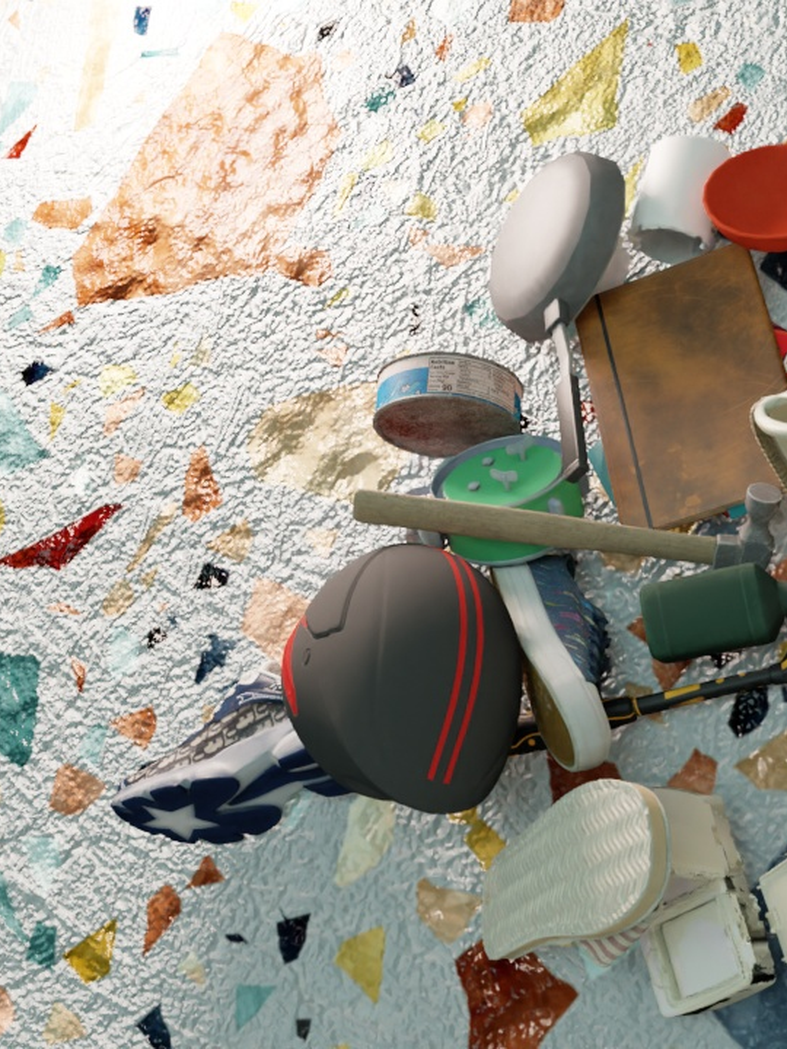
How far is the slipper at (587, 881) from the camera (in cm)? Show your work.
Opposite edges: (485, 876), (670, 876)
Real size parallel to the image plane ≈ 13.2 cm
Apparent size = 670 - 485 = 185 px
Focal length ≈ 1340 px
Distance = focal length · real size / apparent size = 1340 · 13.2 / 185 = 95.6 cm
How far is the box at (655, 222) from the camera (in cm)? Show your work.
Opposite edges: (677, 133), (620, 284)
Real size parallel to the image plane ≈ 14.3 cm
Apparent size = √((677 - 620)² + (284 - 133)²) = 161 px
Distance = focal length · real size / apparent size = 1340 · 14.3 / 161 = 119.0 cm
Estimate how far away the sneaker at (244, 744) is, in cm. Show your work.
Opposite edges: (113, 812), (287, 710)
Real size parallel to the image plane ≈ 17.5 cm
Apparent size = √((287 - 113)² + (812 - 710)²) = 202 px
Distance = focal length · real size / apparent size = 1340 · 17.5 / 202 = 116.1 cm
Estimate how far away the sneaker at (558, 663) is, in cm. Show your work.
Opposite edges: (536, 560), (599, 766)
Real size parallel to the image plane ≈ 17.0 cm
Apparent size = √((599 - 536)² + (766 - 560)²) = 215 px
Distance = focal length · real size / apparent size = 1340 · 17.0 / 215 = 106.0 cm
